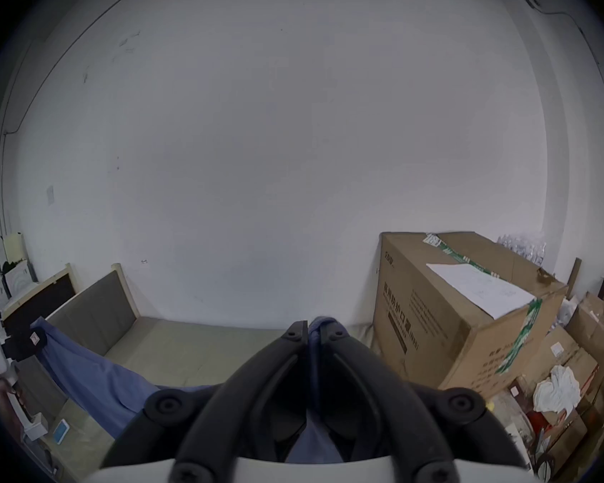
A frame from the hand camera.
**Guess how far the large cardboard box is from the lens. Answer in a sentence.**
That's 32.3 cm.

